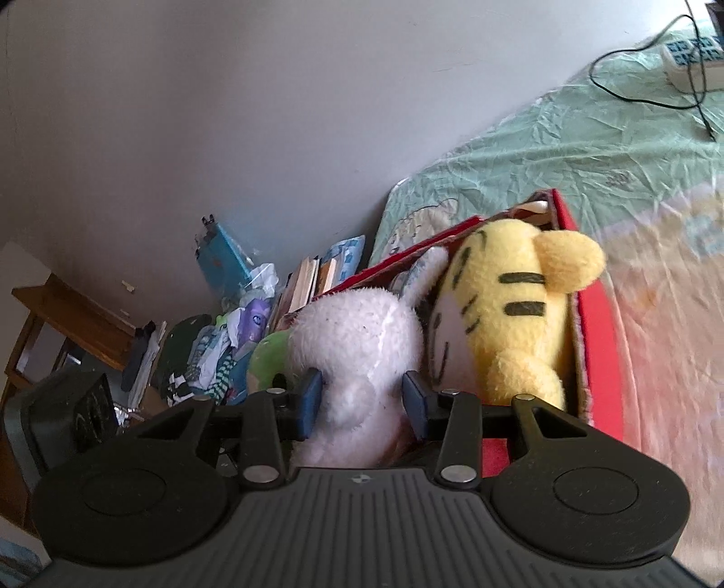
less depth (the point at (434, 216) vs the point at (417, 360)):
The point at (417, 360).
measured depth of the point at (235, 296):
93 centimetres.
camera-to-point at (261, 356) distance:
24 centimetres.
